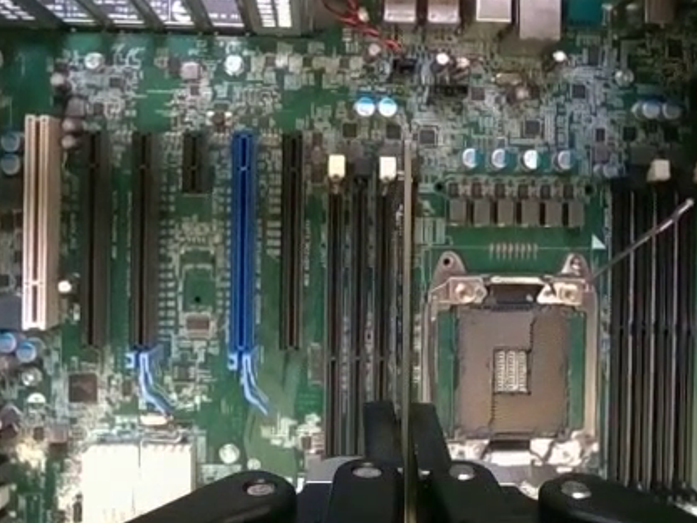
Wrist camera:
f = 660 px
pixel (599, 249) depth from viewpoint: 0.289 metres
pixel (443, 328) z distance from camera: 0.287 metres
camera range to pixel (64, 184): 0.274 metres
